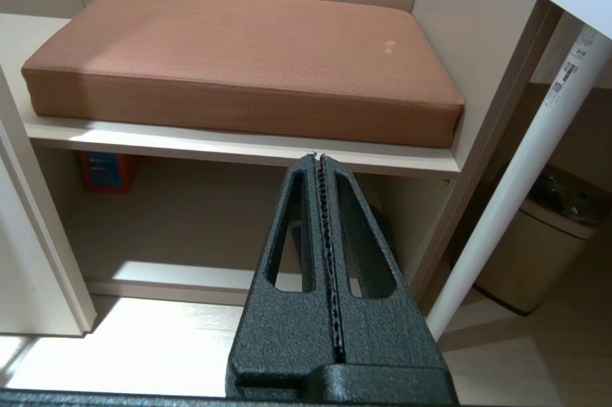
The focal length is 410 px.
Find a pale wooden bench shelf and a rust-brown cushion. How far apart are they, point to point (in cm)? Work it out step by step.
Pale wooden bench shelf: pixel (223, 144), depth ≈ 66.0 cm
Rust-brown cushion: pixel (244, 55), depth ≈ 68.6 cm
Offset in the image plane ≈ 15.4 cm
Depth offset = 68.6 − 66.0 = 2.6 cm
Straight-line distance = √(offset in the image plane² + depth offset²) = √(15.4² + 2.6²) = 15.6 cm
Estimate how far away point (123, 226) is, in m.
0.988
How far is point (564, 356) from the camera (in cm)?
88.3
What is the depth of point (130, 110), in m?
0.664
